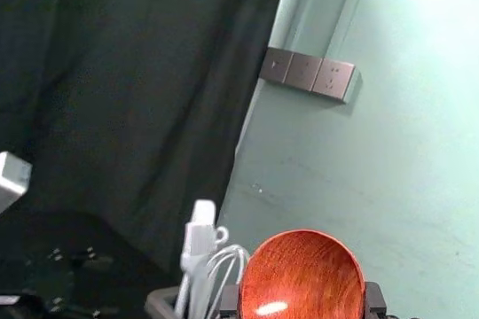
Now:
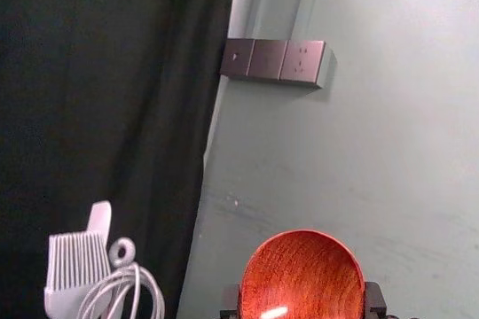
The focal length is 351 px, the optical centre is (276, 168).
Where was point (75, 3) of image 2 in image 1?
[148, 10]
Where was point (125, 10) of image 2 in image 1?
[187, 18]
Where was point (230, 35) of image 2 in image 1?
[270, 44]
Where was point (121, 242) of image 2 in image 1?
[219, 228]
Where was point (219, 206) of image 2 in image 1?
[245, 191]
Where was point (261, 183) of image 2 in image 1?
[284, 177]
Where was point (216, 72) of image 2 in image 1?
[256, 75]
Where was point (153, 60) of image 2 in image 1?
[203, 61]
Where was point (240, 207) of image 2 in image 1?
[264, 195]
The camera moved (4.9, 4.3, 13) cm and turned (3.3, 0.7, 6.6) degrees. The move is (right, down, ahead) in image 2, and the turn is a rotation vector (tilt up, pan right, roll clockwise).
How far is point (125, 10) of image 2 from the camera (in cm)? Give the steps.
In image 1: (187, 18)
Lens distortion: small
With the camera's turn undone = (187, 18) rotated by (-3.3, -0.7, -6.6) degrees = (169, 52)
Shift in x = 169 - 125 = 44 px
Pixels from centre = 169 - 276 = -107 px
Depth = (focal length * move right - pixels from centre * move ahead) / shift = (351 * 4.9 - (-107) * 13) / 44 = (1719.9 - (-1391)) / 44 = 3110.9 / 44 = 70.7 cm
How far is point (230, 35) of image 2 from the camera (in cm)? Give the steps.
In image 1: (270, 44)
Lens distortion: small
With the camera's turn undone = (270, 44) rotated by (-3.3, -0.7, -6.6) degrees = (253, 68)
Shift in y = 68 - 35 = 33 px
Pixels from centre = 68 - 168 = -100 px
Depth = (focal length * move down - pixels from centre * move ahead) / shift = (351 * 4.3 - (-100) * 13) / 33 = (1509.3 - (-1300)) / 33 = 2809.3 / 33 = 85.1 cm
